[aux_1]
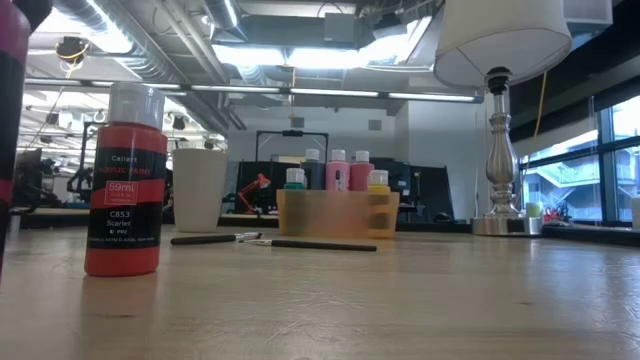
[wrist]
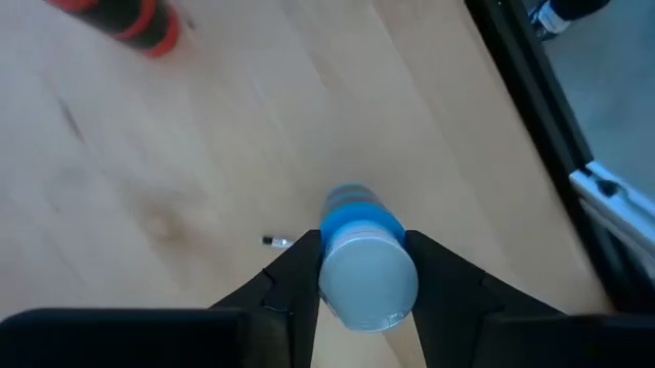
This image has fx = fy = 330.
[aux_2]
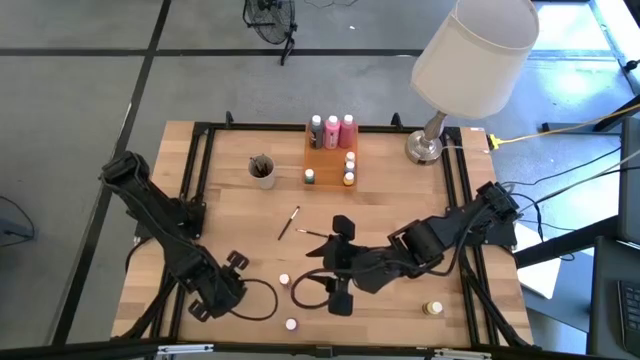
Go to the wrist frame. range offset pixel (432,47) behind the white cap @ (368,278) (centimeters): 10.7
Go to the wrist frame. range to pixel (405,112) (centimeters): 19.9
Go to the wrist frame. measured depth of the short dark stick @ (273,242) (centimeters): 20.2
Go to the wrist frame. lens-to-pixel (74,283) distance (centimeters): 20.0
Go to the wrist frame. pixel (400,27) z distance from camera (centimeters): 19.4
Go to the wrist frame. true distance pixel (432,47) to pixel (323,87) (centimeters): 6.9
